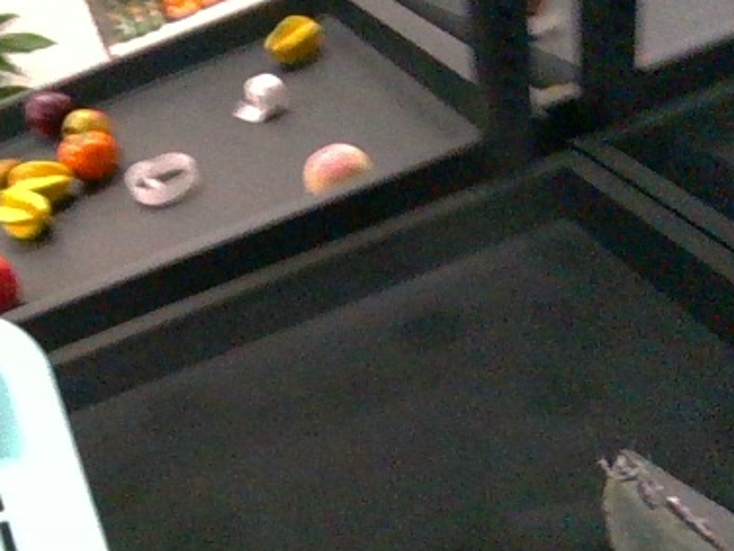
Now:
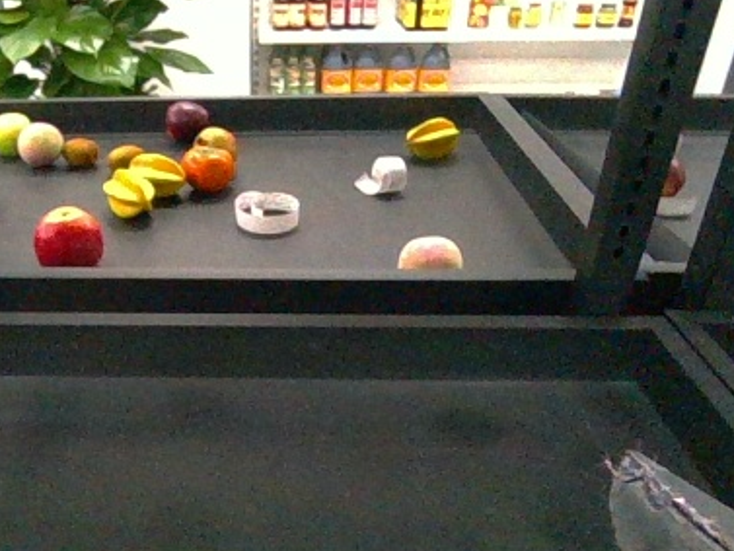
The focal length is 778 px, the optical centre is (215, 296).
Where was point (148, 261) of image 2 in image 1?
[68, 278]
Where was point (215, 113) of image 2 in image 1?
[75, 94]
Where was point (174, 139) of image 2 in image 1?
[43, 134]
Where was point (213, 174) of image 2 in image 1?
[96, 160]
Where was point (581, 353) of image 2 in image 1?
[510, 213]
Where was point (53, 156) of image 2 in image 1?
out of view
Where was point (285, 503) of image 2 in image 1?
[291, 473]
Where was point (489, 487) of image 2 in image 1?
[474, 380]
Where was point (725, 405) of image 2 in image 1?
[659, 219]
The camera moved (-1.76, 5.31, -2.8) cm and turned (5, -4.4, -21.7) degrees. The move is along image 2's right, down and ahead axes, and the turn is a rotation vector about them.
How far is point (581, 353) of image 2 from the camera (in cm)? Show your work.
In image 1: (510, 213)
Lens distortion: small
Corrected for the turn = (510, 213) rotated by (-5, 4.4, 21.7) degrees = (577, 408)
Disparity in y = 408 - 353 = 55 px
Pixels from centre = 408 - 296 = 112 px
Depth = (focal length * move down - pixels from centre * move ahead) / disparity = (778 * 5.31 - 112 * (-2.8)) / 55 = (4131.18 - (-313.6)) / 55 = 4444.78 / 55 = 80.8 cm
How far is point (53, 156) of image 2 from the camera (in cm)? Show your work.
In image 1: out of view, so can't triangulate
Depth by eye ~ 137.9 cm
